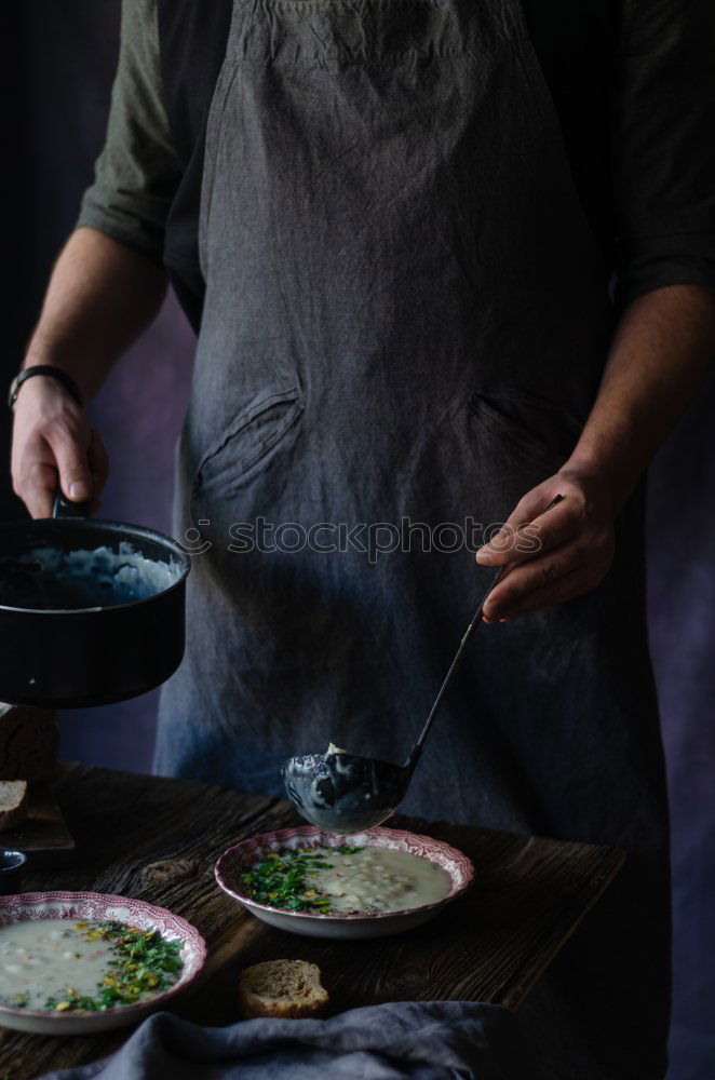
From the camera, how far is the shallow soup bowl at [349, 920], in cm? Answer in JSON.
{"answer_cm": 152.0}
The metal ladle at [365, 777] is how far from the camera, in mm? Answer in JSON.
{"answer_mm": 1646}
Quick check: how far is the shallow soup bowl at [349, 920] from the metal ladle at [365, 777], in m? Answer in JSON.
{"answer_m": 0.156}
